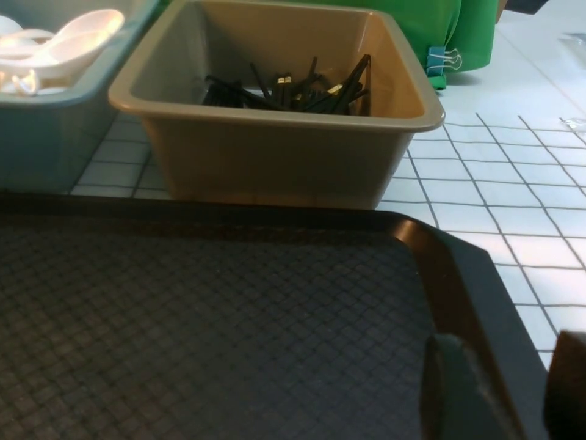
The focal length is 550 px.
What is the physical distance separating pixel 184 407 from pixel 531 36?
0.844 meters

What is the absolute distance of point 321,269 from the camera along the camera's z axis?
0.364m

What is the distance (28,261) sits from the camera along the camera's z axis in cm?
35.7

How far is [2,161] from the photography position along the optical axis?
402 millimetres

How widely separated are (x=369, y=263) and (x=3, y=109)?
0.256 m

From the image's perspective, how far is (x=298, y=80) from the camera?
616 millimetres

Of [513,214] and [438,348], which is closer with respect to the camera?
[438,348]

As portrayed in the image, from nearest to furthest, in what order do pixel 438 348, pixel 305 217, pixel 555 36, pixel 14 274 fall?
pixel 438 348, pixel 14 274, pixel 305 217, pixel 555 36

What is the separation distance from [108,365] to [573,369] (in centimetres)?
24.8

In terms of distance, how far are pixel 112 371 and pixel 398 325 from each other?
0.161 meters

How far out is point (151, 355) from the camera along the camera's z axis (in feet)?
0.978

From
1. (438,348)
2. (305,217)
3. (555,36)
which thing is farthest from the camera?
(555,36)

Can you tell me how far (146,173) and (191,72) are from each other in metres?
0.139

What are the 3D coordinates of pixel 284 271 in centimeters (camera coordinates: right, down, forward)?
(-0.5, 3.4, 36.1)

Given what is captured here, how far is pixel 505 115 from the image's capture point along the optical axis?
2.010ft

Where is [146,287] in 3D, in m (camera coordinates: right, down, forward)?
(-0.090, 0.041, 0.342)

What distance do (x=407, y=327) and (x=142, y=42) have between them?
1.004 feet

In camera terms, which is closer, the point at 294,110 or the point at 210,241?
the point at 210,241

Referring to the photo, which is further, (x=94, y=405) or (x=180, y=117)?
(x=180, y=117)

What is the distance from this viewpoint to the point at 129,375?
28.7 cm

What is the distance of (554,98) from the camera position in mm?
664

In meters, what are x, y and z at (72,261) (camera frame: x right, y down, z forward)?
(-0.141, 0.026, 0.359)

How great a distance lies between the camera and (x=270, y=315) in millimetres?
327
